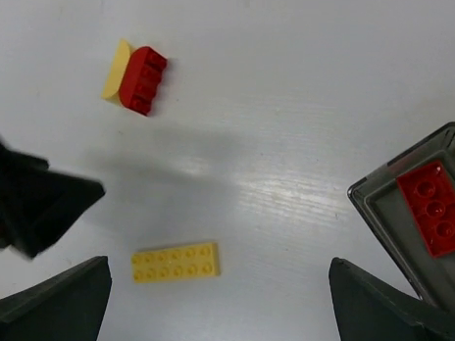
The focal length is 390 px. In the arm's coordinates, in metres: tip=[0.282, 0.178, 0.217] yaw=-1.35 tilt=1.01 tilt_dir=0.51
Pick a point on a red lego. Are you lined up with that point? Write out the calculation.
Red lego: pixel (438, 215)
Spot straight below the gripper: (326, 256)
Error right in the picture ≈ 0.086 m
Error up in the picture ≈ 0.030 m
Picture right, in the arm's axes = (cos(yaw), sin(yaw)) = (cos(-1.35), sin(-1.35)) = (0.219, -0.976)
Picture up, in the arm's axes = (-sin(yaw), cos(yaw)) = (0.976, 0.219)
Move = error right × picture right + error up × picture up = 0.086 × (0.219, -0.976) + 0.030 × (0.976, 0.219) = (0.048, -0.077) m
Goal = tip + move = (0.282, 0.178) + (0.048, -0.077) = (0.330, 0.101) m
Distance to move = √(0.048² + (-0.077)²) = 0.091 m
Lined up (within 0.02 m)? 0.091 ≥ 0.02, so no
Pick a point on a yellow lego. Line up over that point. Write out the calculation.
Yellow lego: pixel (190, 262)
Spot straight below the gripper: (326, 256)
Error right in the picture ≈ -0.127 m
Error up in the picture ≈ -0.006 m
Picture right, in the arm's axes = (cos(yaw), sin(yaw)) = (cos(-1.35), sin(-1.35)) = (0.219, -0.976)
Picture up, in the arm's axes = (-sin(yaw), cos(yaw)) = (0.976, 0.219)
Move = error right × picture right + error up × picture up = -0.127 × (0.219, -0.976) + (-0.006) × (0.976, 0.219) = (-0.034, 0.123) m
Goal = tip + move = (0.282, 0.178) + (-0.034, 0.123) = (0.248, 0.301) m
Distance to move = √((-0.034)² + 0.123²) = 0.128 m
Lined up before moving (within 0.02 m)? 0.128 ≥ 0.02, so no
